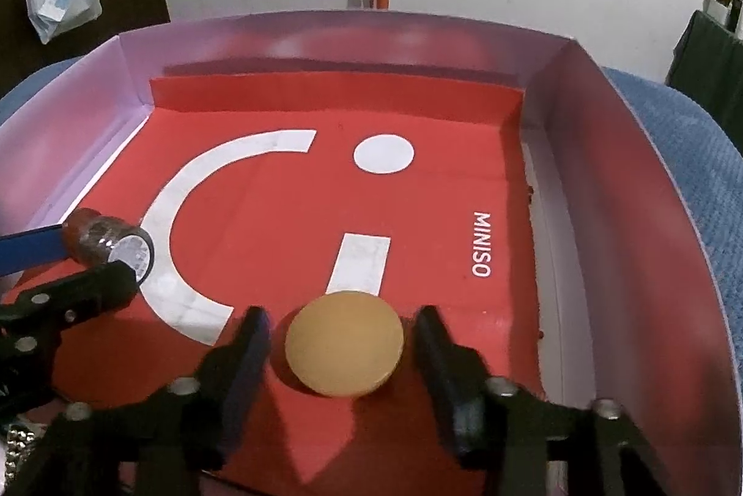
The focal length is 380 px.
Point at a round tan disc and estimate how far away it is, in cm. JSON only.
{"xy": [344, 343], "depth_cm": 11.3}
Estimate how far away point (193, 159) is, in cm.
21.4
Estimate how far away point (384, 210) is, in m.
0.174
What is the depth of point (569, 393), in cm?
10.6
